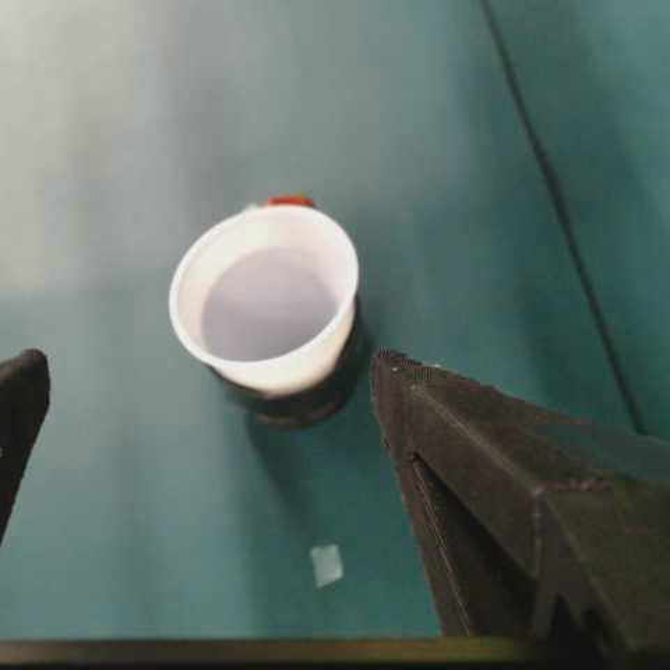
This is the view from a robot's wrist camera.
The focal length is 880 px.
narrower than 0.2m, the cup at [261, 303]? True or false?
True.
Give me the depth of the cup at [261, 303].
Around 399mm.
